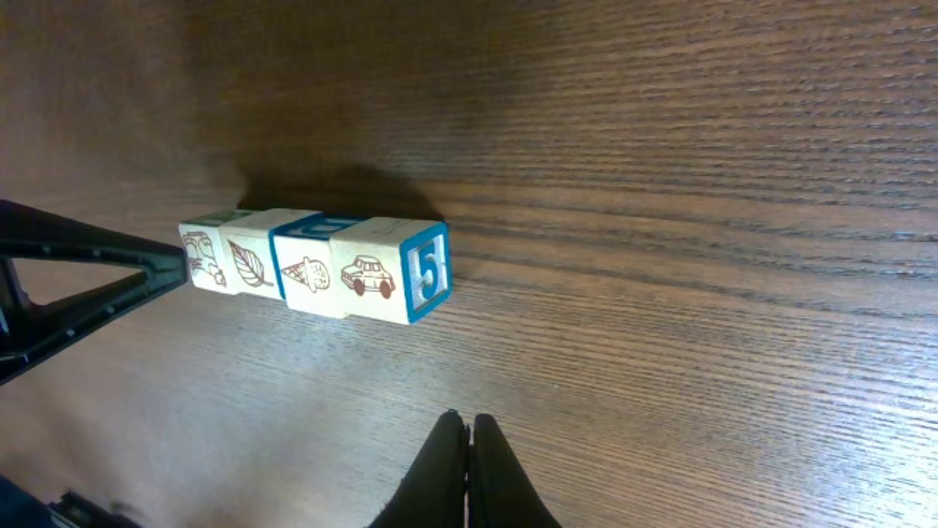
8 cm wide hole, the top block seen at column 392, row 269 pass or not
True or false?
Answer:
true
How far from the camera would you say the top block seen at column 392, row 269 is?
Answer:
15.4 cm
